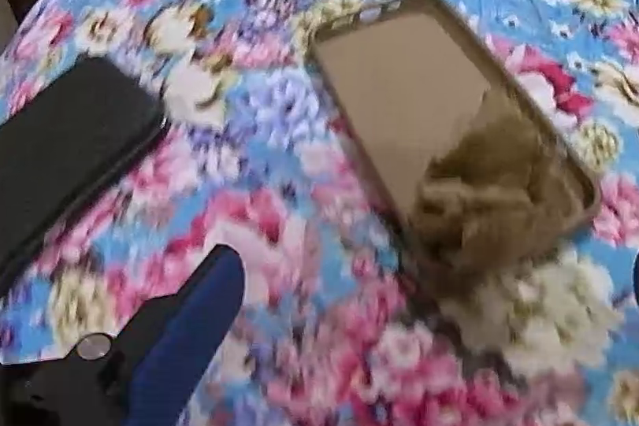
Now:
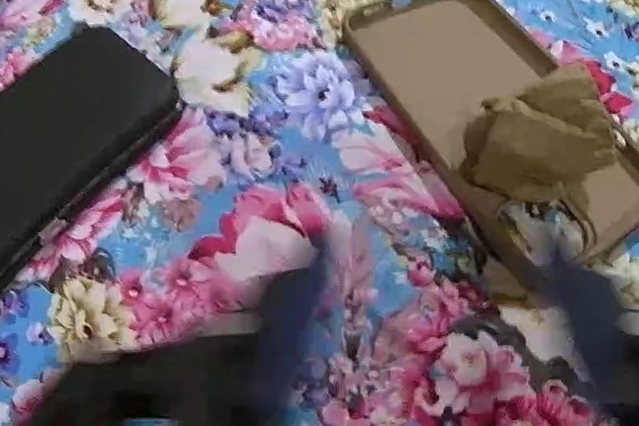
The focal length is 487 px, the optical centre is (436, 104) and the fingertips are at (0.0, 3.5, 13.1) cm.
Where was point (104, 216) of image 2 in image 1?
[98, 219]
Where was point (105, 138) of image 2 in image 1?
[100, 154]
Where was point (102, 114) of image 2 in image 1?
[97, 134]
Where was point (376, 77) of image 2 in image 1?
[334, 92]
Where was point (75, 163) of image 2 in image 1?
[73, 176]
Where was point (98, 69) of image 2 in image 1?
[95, 94]
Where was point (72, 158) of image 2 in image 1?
[72, 172]
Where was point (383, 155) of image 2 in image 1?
[338, 161]
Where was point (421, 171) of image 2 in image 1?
[371, 175]
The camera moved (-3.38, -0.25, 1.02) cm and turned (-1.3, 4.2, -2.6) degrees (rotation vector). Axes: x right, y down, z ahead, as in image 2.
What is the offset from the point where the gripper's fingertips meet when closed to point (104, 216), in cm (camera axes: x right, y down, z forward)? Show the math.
Match in image 1: (98, 219)
Lens distortion: too large to triangulate
Depth ≈ 14.0 cm
Right of the camera ≈ -11.8 cm
Down from the camera ≈ 4.0 cm
Offset = (right, down, depth) - fingertips = (-11.8, 4.0, 14.0) - (0.0, 3.5, 13.1) = (-11.8, 0.5, 0.9) cm
Between the fingers? no
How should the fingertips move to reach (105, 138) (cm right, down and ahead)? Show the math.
Match in image 1: (100, 154)
Lens distortion: too large to triangulate
Depth ≈ 15.0 cm
Right of the camera ≈ -12.3 cm
Down from the camera ≈ 1.2 cm
Offset = (right, down, depth) - fingertips = (-12.3, 1.2, 15.0) - (0.0, 3.5, 13.1) = (-12.3, -2.3, 1.9) cm
Between the fingers? no
